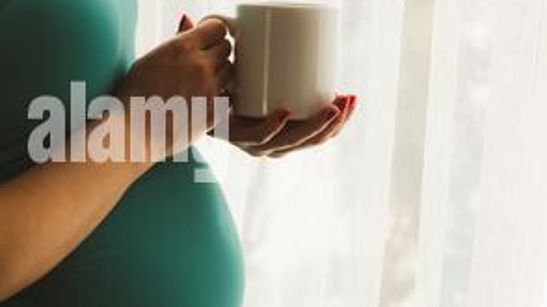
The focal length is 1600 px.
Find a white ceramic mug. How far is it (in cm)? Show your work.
Pixel: (283, 58)
Edge pixels: (270, 114), (291, 4)
Span in the image = sqrt((291 - 270)^2 + (114 - 4)^2) = 112 px
Actual span ≈ 9.3 cm
Distance from the camera = focal length * actual span / span in the image = 1600 * 9.3 / 112 = 132.9 cm
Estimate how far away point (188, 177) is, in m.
1.433
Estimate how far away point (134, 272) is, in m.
1.357
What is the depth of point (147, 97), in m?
1.324
